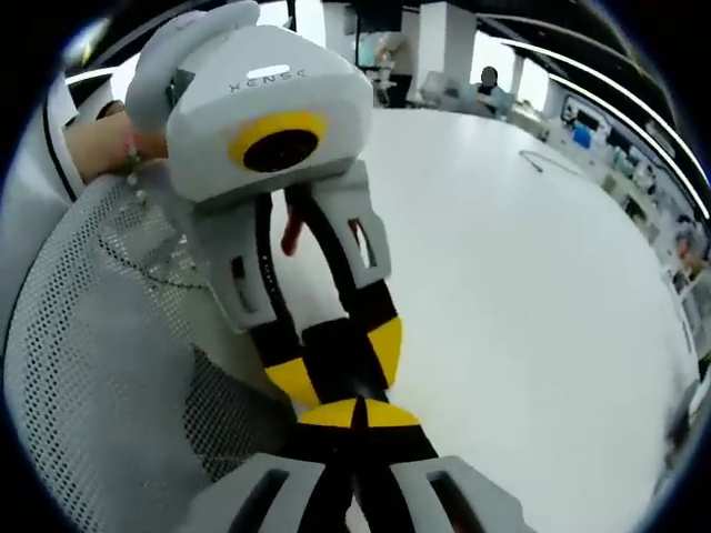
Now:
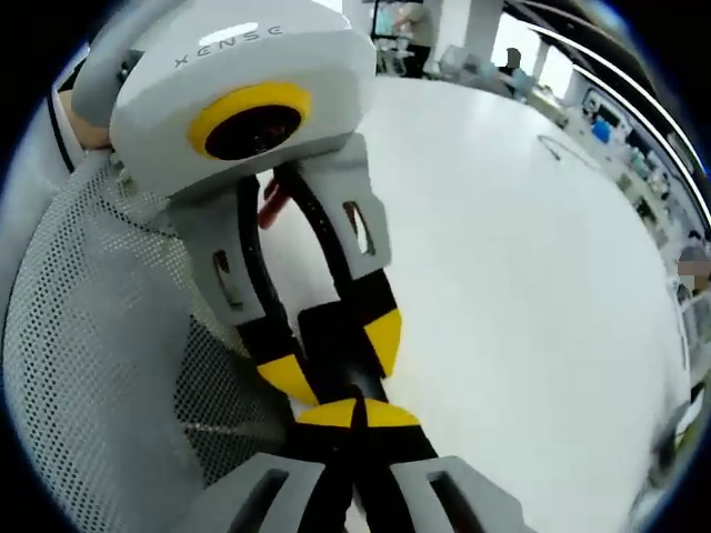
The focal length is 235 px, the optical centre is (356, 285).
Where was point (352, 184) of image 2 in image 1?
[355, 204]
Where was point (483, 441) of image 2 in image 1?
[496, 441]
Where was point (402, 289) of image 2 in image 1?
[403, 303]
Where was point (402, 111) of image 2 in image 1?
[391, 140]
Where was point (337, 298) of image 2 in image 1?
[342, 313]
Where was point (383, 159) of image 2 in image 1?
[377, 186]
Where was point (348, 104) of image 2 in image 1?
[355, 131]
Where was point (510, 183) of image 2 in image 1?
[497, 199]
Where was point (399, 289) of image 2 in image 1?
[400, 303]
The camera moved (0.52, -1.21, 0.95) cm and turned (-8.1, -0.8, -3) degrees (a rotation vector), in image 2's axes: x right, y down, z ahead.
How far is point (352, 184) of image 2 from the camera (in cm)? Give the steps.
Same point in image 1: (355, 204)
Lens distortion: small
Corrected for the turn = (355, 204) rotated by (8.1, 0.8, 3) degrees = (364, 165)
Disparity in y = 165 - 184 = -19 px
Pixels from centre = 165 - 285 = -120 px
Depth = (focal length * move down - pixels from centre * move ahead) / disparity = (235 * (-1.21) - (-120) * 0.95) / (-19) = (-284.35 - (-114)) / (-19) = -170.35 / (-19) = 9.0 cm
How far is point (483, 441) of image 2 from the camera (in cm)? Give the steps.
Same point in image 1: (496, 441)
Lens distortion: too large to triangulate
Depth ≈ 11.9 cm
